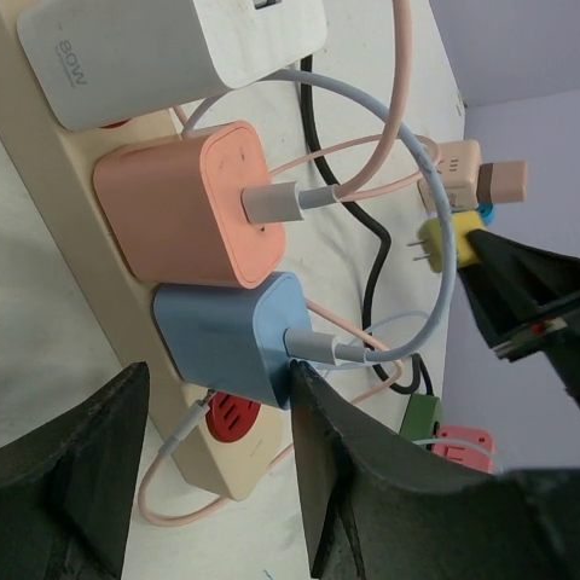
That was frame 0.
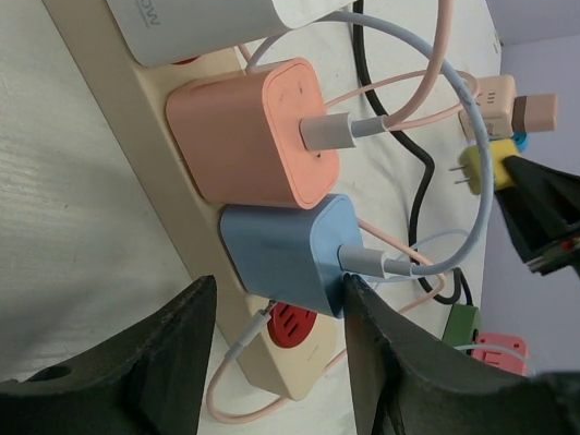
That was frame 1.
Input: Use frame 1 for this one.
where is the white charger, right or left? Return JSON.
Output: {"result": "left"}
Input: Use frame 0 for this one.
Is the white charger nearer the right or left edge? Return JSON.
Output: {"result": "left"}
